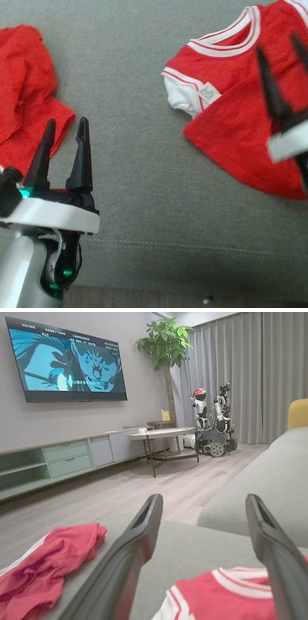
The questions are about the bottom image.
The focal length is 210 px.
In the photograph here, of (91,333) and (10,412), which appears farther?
(91,333)

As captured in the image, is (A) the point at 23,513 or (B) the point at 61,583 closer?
(B) the point at 61,583

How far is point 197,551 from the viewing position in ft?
1.252

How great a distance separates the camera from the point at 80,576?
38.7 centimetres

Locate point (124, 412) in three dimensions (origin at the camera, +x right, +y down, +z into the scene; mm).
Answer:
(-381, -729, 3140)

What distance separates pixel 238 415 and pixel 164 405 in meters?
1.282

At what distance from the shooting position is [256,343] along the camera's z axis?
3109 mm

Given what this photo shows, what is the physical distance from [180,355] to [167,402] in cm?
78.2

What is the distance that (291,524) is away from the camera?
46.8cm

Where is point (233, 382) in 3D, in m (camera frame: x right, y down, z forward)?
(1.326, -1.425, 3.465)

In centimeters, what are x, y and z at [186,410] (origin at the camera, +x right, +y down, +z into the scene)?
(64.2, -108.4, 415.8)

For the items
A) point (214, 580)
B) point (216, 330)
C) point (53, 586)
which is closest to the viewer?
point (214, 580)

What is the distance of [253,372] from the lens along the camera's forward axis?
10.560 feet

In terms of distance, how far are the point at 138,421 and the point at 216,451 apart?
1.256 m

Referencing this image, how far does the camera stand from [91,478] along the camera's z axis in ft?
8.744

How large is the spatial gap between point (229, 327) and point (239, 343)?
320 mm

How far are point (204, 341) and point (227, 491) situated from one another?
12.217 ft

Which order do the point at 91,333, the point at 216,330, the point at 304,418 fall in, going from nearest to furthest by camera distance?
the point at 304,418 → the point at 91,333 → the point at 216,330

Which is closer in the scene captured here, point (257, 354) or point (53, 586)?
point (53, 586)

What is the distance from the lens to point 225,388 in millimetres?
2797

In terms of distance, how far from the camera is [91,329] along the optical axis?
275.6 cm

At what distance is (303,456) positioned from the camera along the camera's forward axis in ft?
3.164

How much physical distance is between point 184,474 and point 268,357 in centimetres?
237.9
